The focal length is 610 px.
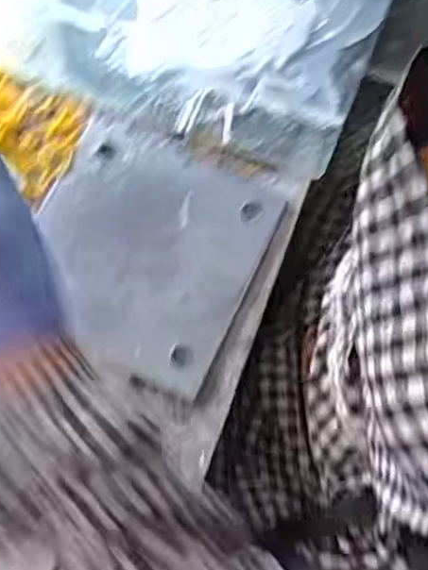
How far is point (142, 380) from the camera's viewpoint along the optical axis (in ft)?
1.574

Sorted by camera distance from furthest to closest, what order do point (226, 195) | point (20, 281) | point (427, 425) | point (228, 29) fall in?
point (228, 29) → point (226, 195) → point (20, 281) → point (427, 425)

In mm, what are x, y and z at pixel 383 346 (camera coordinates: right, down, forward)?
(78, 29, 285)

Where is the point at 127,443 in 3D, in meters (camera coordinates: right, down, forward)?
(-0.040, 0.073, 0.277)

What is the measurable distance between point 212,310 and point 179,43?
10.47 inches

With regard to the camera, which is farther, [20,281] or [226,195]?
[226,195]

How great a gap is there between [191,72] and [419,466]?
1.376ft

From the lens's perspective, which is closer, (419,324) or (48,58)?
(419,324)

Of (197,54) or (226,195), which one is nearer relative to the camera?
(226,195)

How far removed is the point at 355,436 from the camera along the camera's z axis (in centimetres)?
46.3

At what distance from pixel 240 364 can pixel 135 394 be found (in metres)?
0.088

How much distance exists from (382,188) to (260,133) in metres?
0.262

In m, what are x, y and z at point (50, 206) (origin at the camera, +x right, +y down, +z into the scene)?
(-0.141, -0.068, 0.521)

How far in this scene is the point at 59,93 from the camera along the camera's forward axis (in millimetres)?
556

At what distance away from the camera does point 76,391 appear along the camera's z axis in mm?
282

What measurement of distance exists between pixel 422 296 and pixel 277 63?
0.363 metres

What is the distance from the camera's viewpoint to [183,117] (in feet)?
1.824

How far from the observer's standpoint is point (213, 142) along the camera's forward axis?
545 mm

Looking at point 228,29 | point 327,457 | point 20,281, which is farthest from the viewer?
point 228,29

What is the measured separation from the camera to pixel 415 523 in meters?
0.297

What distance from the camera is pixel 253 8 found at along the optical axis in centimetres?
59.1

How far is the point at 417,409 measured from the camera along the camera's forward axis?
253 millimetres

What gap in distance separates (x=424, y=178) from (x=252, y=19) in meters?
0.380
